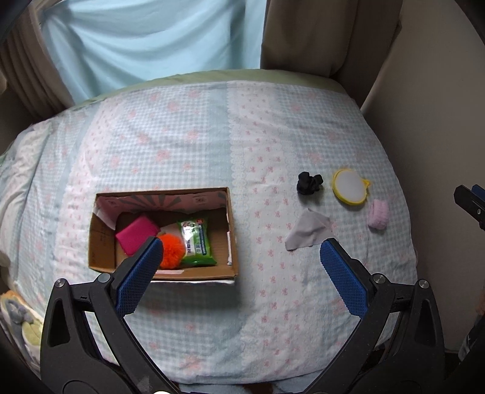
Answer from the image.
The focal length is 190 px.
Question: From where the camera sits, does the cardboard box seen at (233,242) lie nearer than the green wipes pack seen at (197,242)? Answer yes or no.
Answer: yes

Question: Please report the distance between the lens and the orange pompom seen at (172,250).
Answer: 0.332 metres

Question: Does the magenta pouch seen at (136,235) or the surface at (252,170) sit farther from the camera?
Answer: the surface at (252,170)

